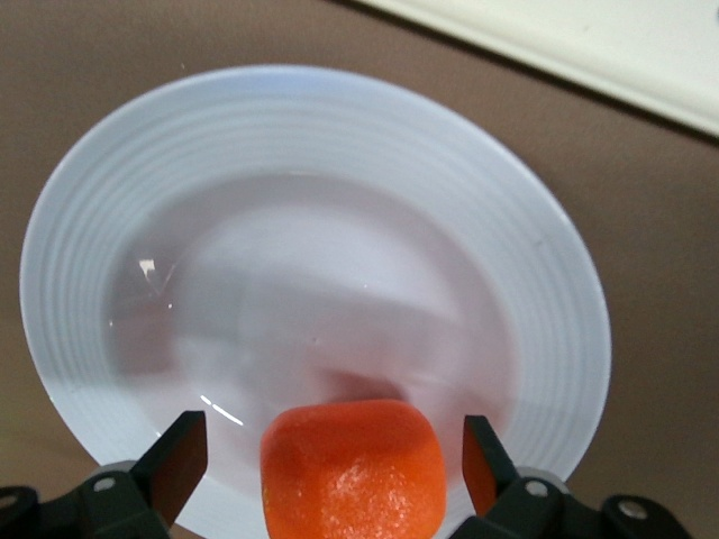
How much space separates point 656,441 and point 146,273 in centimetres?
22.6

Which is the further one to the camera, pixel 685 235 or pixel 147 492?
pixel 685 235

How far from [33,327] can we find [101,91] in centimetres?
9.5

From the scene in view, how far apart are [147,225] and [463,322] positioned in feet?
0.398

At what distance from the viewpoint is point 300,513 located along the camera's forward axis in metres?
0.141

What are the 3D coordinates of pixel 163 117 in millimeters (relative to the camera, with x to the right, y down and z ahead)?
(-61, -48, 132)

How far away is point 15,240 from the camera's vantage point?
19.0 cm

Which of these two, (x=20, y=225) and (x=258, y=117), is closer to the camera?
(x=258, y=117)

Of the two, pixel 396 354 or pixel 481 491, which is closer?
pixel 481 491

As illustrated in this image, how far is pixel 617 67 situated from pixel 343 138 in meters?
0.087

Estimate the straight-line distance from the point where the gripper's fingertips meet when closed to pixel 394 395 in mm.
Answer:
36

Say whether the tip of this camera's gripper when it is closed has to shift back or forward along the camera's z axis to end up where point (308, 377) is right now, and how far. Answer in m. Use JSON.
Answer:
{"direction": "forward", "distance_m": 0.027}

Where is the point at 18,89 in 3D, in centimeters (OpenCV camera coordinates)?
(-12.8, -6.9, 16.1)

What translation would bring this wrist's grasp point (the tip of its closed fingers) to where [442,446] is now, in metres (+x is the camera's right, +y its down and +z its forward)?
(0.045, 0.013, 0.026)

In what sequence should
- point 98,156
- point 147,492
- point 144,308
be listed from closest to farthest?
point 147,492
point 98,156
point 144,308

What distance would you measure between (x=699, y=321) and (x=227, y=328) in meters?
0.187

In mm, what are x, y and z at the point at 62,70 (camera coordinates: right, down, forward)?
(-109, -74, 156)

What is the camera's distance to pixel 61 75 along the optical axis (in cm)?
15.7

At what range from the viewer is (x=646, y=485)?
19.9 centimetres

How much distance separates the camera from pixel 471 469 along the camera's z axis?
13.7 centimetres

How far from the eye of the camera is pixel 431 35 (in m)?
0.137

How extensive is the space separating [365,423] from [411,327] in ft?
0.137

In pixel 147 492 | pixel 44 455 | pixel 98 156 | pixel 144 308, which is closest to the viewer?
pixel 147 492

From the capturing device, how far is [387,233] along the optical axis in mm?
155

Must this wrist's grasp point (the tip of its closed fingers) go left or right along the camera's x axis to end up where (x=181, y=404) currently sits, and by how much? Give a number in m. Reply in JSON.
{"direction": "left", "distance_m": 0.072}

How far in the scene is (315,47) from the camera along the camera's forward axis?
14.3 cm

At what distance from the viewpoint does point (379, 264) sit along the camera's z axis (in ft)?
0.537
